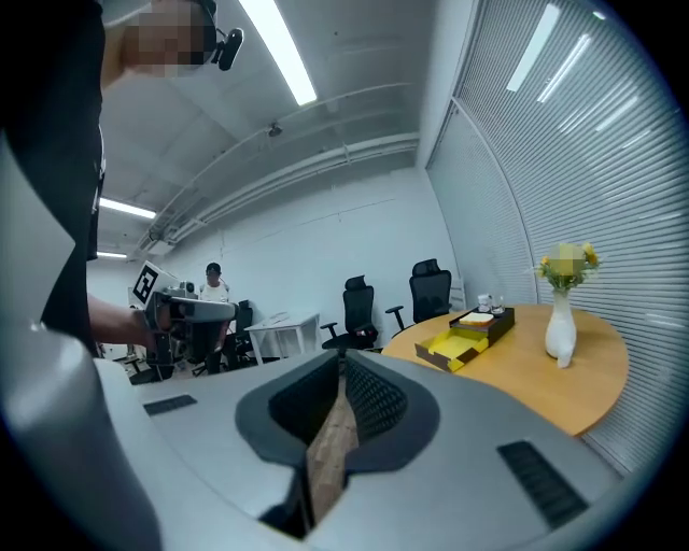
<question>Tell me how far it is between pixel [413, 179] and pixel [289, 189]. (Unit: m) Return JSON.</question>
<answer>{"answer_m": 2.05}</answer>
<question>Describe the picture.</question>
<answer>A fisheye view of an office-like room shows a round wooden table with a white vase of flowers and an open box, black office chairs, a white desk, and people on the left, with a gripper in the foreground.</answer>
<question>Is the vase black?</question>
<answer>No, it's white.</answer>
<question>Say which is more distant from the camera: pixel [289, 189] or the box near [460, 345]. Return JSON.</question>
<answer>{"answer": "pixel [289, 189]"}</answer>
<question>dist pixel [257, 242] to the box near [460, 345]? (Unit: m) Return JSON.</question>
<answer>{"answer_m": 3.01}</answer>
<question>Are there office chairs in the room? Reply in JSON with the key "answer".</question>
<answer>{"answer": "yes"}</answer>
